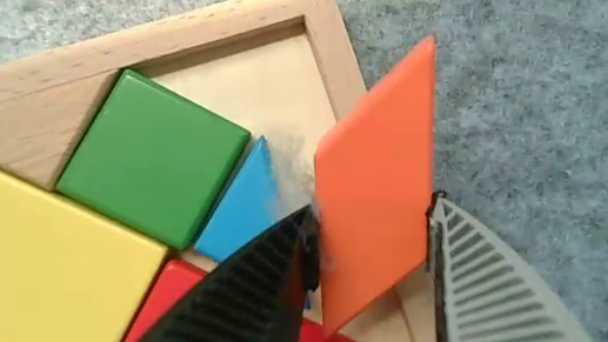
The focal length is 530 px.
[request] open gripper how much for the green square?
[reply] 3.5 cm.
